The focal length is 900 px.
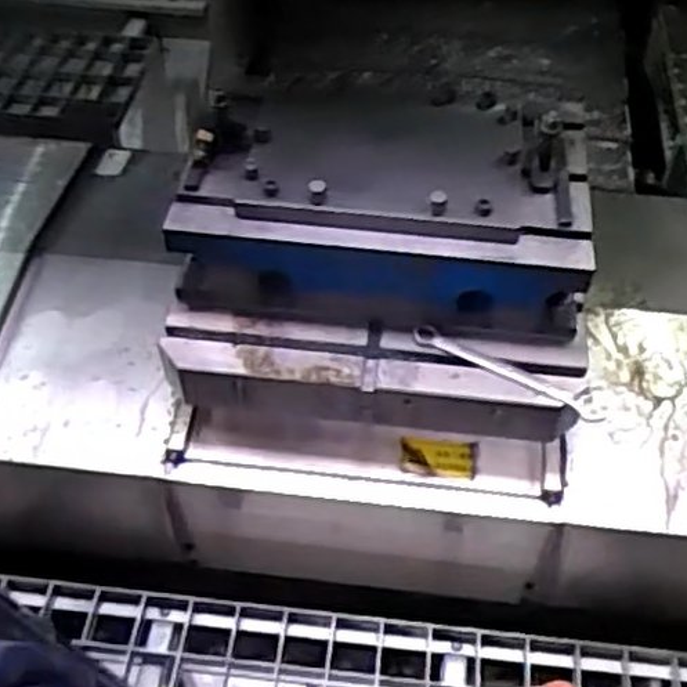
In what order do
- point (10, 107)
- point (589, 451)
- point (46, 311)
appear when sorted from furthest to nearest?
point (10, 107) > point (46, 311) > point (589, 451)

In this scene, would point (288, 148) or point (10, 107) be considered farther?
point (10, 107)

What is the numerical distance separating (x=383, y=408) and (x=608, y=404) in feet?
1.19

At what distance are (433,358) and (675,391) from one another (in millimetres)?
409

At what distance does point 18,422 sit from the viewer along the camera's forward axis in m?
1.39

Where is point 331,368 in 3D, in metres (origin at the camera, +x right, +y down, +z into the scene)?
(-0.017, 0.034, 1.253)

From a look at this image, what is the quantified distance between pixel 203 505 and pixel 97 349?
392 millimetres

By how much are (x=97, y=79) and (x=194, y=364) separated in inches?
43.11

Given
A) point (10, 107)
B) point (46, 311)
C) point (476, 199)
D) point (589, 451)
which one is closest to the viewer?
point (476, 199)

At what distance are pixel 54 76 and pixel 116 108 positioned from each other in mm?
207

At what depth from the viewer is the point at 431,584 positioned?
165.0 centimetres

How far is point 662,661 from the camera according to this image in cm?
124.5

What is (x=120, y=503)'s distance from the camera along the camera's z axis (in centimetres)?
154.1

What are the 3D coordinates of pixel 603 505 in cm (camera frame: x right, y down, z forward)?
(37.2, 23.1, 128.8)

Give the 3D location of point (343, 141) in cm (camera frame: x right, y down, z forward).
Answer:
(0.0, -28.6, 126.5)

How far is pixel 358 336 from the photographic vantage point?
1.27m

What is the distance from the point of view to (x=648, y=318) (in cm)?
145.1

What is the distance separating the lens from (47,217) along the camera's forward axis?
1633 millimetres

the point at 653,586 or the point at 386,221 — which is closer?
the point at 386,221

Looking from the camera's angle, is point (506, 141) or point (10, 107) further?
point (10, 107)

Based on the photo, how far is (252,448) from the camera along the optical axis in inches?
53.29

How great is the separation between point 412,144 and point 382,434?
0.43 meters

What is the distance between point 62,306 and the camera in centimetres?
149.0
